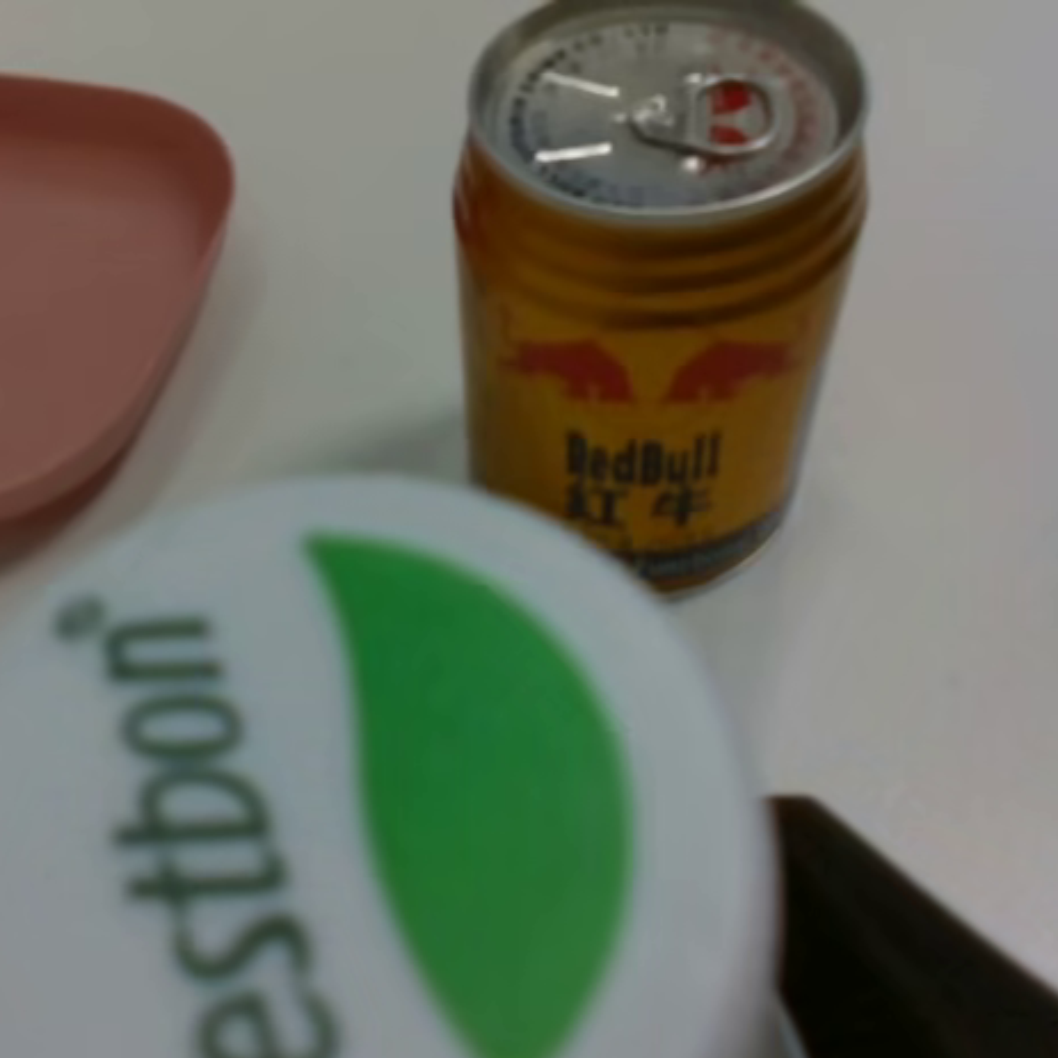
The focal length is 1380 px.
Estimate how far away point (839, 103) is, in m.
0.188
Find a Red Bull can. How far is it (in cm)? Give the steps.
Pixel: (663, 195)
Edges: (462, 294), (842, 294)
Span in the image = 842 - 462 = 380 px
Real span: about 5.3 cm
Depth = focal length * real span / span in the image = 1380 * 5.3 / 380 = 19.2 cm
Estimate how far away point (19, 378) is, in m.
0.289
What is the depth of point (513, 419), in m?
0.213
